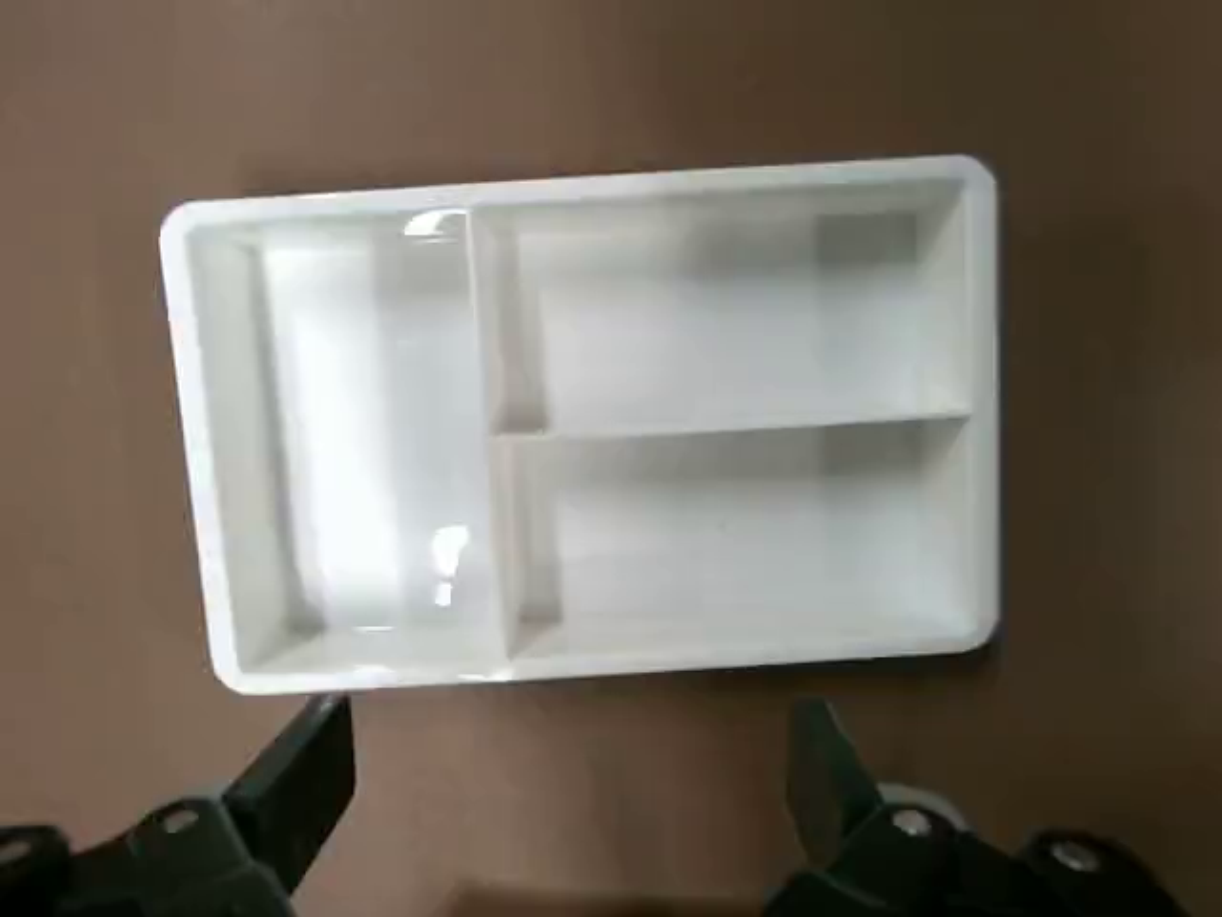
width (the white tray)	15 cm
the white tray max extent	24 cm
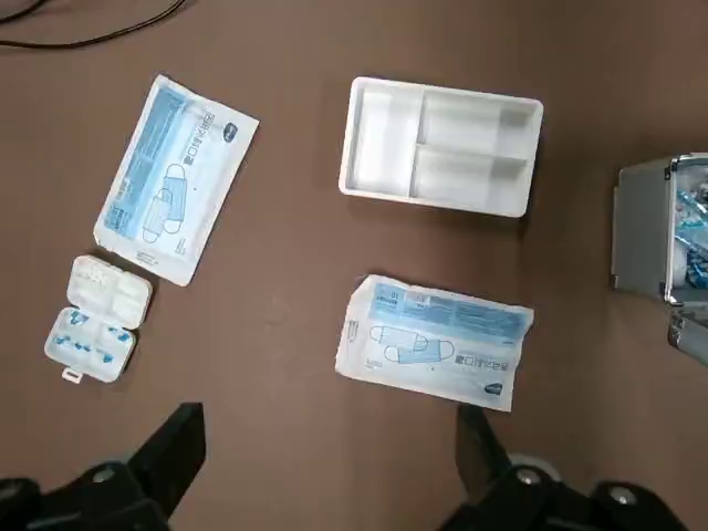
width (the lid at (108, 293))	8 cm
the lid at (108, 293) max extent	11 cm
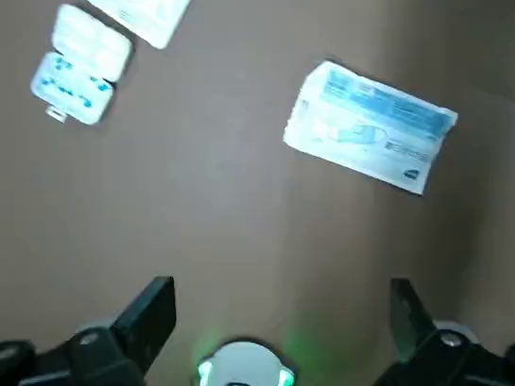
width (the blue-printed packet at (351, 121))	14 cm
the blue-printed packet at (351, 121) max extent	24 cm
